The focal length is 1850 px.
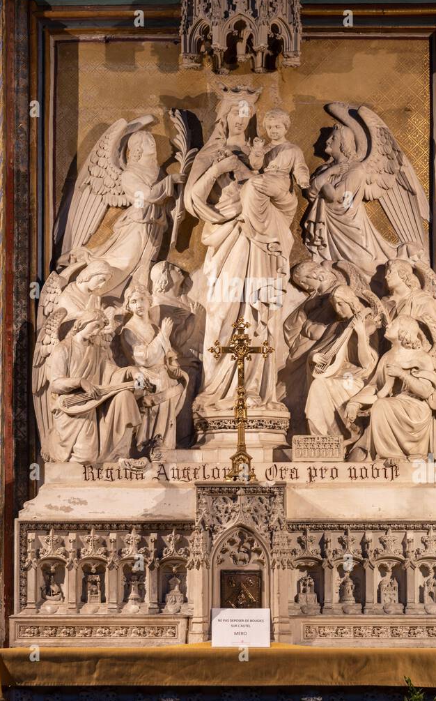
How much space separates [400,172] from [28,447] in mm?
3856

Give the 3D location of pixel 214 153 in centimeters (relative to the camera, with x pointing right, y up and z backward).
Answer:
(-3, 162, -1520)

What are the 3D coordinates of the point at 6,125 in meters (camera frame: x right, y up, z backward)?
(-1.77, 1.89, -15.53)

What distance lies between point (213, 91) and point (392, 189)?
5.76 feet

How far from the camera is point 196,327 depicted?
1532 centimetres

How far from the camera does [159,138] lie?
15750 millimetres

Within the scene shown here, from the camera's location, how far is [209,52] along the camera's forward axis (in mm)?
15258

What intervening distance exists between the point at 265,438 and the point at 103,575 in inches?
65.0

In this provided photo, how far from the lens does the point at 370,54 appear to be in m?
15.9

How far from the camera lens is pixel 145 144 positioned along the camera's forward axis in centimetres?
1542

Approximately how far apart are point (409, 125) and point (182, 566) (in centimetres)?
428

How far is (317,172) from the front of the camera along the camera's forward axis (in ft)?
51.0

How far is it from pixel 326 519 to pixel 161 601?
1.45 metres

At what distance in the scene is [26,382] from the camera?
1539 centimetres

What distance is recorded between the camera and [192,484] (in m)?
14.5

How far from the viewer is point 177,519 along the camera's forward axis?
47.1ft

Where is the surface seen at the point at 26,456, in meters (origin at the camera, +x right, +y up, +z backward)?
(-1.58, -0.87, -15.34)

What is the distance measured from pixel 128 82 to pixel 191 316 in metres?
2.15
